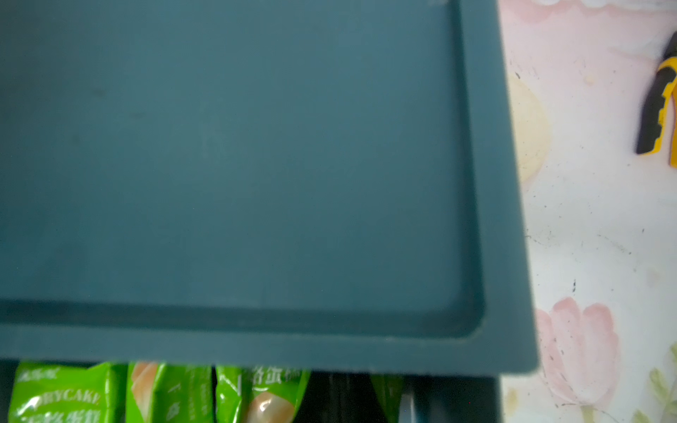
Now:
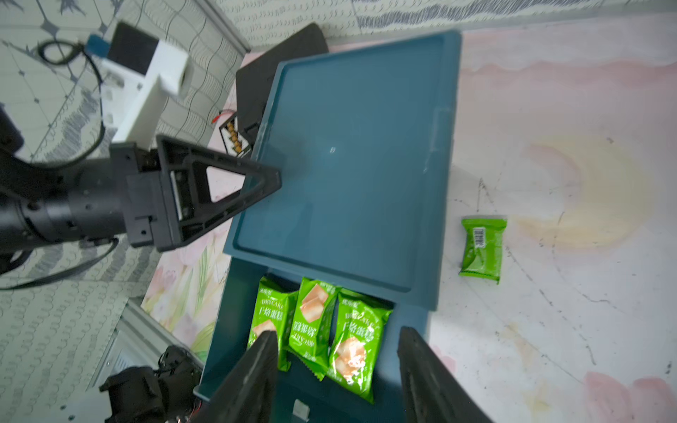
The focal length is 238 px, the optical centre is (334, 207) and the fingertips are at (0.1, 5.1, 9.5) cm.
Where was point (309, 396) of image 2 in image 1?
out of view
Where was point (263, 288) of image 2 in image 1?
[32, 371]
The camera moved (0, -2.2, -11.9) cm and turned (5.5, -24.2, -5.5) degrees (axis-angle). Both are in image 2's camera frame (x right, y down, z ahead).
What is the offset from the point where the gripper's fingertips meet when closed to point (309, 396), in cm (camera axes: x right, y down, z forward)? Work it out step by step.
In image 1: out of view, so can't triangulate
Estimated depth ≈ 22.1 cm
Right of the camera ≈ -2.3 cm
Down from the camera ≈ 16.5 cm
From the fingertips = (right, down, depth) − fingertips = (-2.3, 16.5, 22.1) − (0.1, 5.1, 9.5) = (-2.4, 11.4, 12.6) cm
If I closed now, would that point be between the fingertips? no
